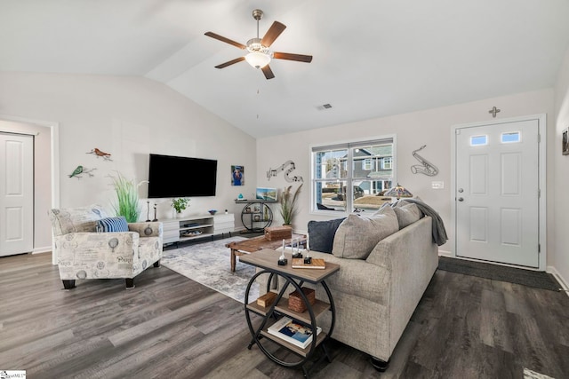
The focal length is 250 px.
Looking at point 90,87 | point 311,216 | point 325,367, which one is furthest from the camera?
point 311,216

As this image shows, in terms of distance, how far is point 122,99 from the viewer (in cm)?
427

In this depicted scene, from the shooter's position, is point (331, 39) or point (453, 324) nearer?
point (453, 324)

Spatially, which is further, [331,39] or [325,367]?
[331,39]

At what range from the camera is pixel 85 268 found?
8.86 feet

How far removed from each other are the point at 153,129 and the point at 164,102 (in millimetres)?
579

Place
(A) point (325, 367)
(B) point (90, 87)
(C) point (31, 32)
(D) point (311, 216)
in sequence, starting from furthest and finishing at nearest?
(D) point (311, 216) → (B) point (90, 87) → (C) point (31, 32) → (A) point (325, 367)

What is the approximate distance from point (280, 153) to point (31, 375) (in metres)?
5.26

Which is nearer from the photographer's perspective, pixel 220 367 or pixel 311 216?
pixel 220 367

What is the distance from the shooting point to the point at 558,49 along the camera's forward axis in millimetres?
2643

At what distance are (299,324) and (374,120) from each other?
4054 mm

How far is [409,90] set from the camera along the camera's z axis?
12.2ft

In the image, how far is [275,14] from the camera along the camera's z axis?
2742 mm

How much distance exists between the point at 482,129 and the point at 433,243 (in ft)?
6.77

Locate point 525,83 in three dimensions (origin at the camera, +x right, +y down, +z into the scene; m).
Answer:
(3.12, -1.37, 3.19)

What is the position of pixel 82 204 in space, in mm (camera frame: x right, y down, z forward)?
(-3178, 237, 3879)

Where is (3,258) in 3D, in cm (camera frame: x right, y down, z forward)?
(-439, 108, 385)

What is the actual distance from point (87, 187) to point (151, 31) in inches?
103

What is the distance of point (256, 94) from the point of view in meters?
4.54

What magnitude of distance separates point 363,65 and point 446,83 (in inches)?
47.5

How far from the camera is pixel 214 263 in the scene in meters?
3.59

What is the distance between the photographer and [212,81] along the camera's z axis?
436cm

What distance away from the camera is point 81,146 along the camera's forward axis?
3.88 meters
